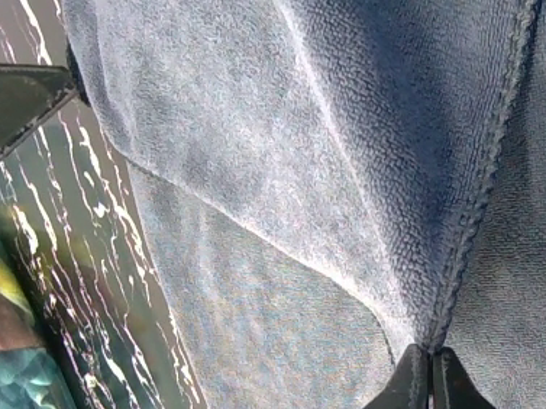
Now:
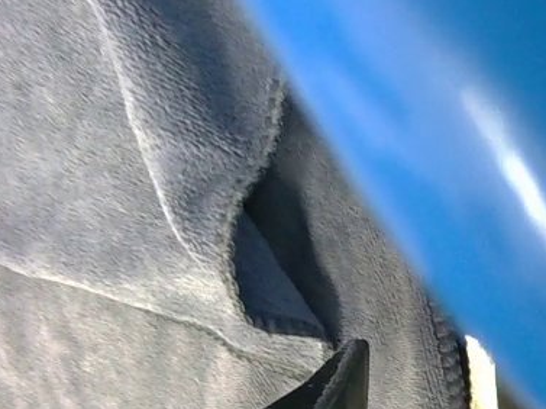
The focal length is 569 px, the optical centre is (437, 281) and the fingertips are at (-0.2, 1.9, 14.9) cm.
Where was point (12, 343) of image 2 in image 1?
[218, 268]
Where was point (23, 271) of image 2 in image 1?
[236, 221]
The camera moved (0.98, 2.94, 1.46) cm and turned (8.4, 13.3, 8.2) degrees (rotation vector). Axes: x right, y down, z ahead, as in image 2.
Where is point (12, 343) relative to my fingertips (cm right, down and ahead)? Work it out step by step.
In image 1: (218, 268)
Lens distortion: small
Without the rotation = (218, 268) rotated by (-8.4, -13.3, -8.2) degrees = (51, 402)
Shift in y = 402 - 343 = 59 px
Pixels from centre = 402 - 281 = 121 px
Depth = (focal length * move down - pixels from centre * move ahead) / shift = (569 * 2.94 - 121 * 1.46) / 59 = (1672.86 - 176.66) / 59 = 1496.2 / 59 = 25.4 cm
Right of the camera: about -19.3 cm
Down from the camera: about 2.8 cm
Offset = (right, down, depth) - fingertips = (-19.3, 2.8, 25.4) - (-0.2, 1.9, 14.9) = (-19.1, 0.9, 10.5) cm
Between the fingers? no
